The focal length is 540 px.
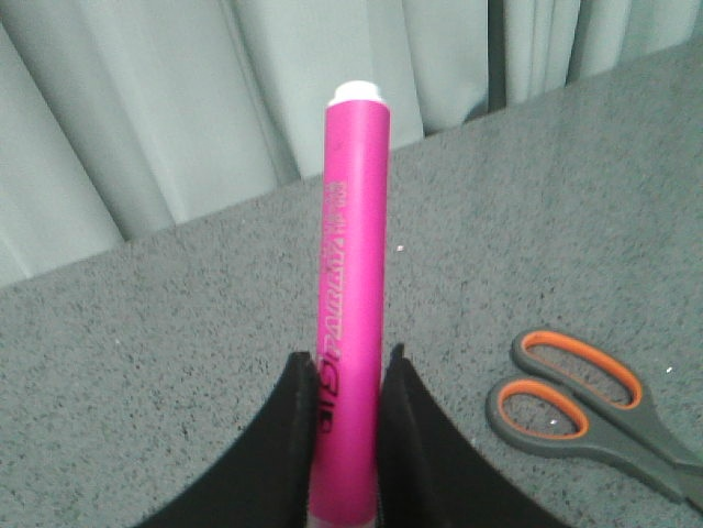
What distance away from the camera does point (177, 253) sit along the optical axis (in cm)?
40.8

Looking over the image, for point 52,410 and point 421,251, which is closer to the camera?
point 52,410

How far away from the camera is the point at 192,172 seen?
16.54 inches

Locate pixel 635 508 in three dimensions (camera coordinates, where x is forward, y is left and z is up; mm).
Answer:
(247, -128, -121)

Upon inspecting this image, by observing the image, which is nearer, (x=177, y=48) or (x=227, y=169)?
(x=177, y=48)

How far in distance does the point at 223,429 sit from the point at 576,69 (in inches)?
20.92

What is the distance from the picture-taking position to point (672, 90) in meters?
0.54

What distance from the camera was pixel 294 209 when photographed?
1.445 feet

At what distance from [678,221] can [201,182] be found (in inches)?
14.01

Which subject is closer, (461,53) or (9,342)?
(9,342)

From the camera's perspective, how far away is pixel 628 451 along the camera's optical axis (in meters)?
0.26

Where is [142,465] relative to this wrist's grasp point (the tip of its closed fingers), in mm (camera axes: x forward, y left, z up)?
(164, 107, -81)

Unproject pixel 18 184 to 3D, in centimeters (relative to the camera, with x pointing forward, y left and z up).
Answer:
(36.0, 22.0, 3.8)

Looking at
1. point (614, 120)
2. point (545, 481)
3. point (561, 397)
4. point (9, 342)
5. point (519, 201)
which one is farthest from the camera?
point (614, 120)

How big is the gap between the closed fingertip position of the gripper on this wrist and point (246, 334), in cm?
23.7

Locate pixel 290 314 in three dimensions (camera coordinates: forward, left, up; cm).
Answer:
(35.3, 4.0, -4.7)

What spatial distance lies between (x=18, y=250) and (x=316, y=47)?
263mm

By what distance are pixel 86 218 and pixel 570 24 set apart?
49.7 centimetres

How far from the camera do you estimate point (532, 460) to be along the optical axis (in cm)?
26.9

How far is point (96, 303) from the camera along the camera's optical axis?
37.5 cm

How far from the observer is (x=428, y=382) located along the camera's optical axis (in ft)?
1.01

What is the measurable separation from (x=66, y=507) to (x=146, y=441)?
0.04 metres

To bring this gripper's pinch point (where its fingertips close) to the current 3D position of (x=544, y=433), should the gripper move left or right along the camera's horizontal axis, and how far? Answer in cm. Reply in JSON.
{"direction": "right", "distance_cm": 9.8}

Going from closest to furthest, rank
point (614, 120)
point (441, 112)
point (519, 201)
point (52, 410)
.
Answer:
point (52, 410)
point (519, 201)
point (614, 120)
point (441, 112)

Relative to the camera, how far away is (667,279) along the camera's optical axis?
0.35 meters

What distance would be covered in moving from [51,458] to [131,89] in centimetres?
22.8

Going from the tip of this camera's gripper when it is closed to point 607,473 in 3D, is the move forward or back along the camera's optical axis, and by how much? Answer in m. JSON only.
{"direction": "forward", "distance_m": 0.145}
